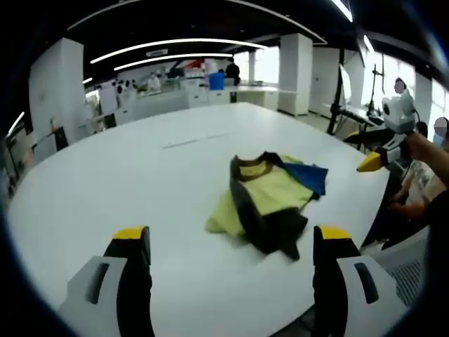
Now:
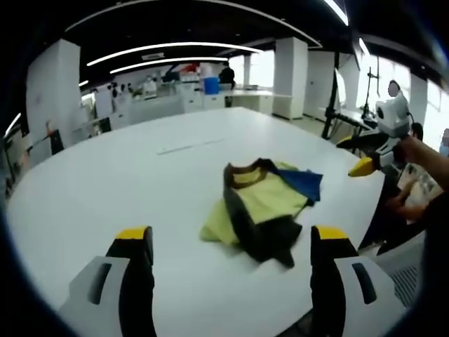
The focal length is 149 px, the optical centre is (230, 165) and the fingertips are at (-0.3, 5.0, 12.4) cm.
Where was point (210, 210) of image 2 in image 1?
[216, 201]
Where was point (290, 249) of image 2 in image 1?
[295, 242]
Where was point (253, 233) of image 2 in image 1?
[260, 224]
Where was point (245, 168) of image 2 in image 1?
[251, 161]
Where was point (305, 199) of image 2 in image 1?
[310, 192]
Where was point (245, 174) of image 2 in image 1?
[251, 167]
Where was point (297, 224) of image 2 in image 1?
[303, 216]
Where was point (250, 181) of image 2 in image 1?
[255, 174]
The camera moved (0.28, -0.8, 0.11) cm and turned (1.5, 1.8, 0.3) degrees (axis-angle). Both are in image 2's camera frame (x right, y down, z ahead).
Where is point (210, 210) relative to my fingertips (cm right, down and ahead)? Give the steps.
In image 1: (216, 201)
Lens distortion: small
With the camera's turn undone = (216, 201) rotated by (-1.5, -1.8, -0.3) degrees = (211, 205)
Disparity in y = 205 − 210 = -5 px, too small to triangulate
Estimated depth ≈ 28.5 cm
Right of the camera ≈ -4.1 cm
Down from the camera ≈ 8.8 cm
Offset = (right, down, depth) − fingertips = (-4.1, 8.8, 28.5) − (-0.3, 5.0, 12.4) = (-3.8, 3.8, 16.1) cm
Would closing now pinch that exact spot? no
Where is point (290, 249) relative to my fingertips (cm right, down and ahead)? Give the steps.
In image 1: (295, 242)
Lens distortion: too large to triangulate
Estimated depth ≈ 20.6 cm
Right of the camera ≈ 9.9 cm
Down from the camera ≈ 14.0 cm
Offset = (right, down, depth) − fingertips = (9.9, 14.0, 20.6) − (-0.3, 5.0, 12.4) = (10.2, 9.0, 8.2) cm
Would closing now pinch that exact spot? no
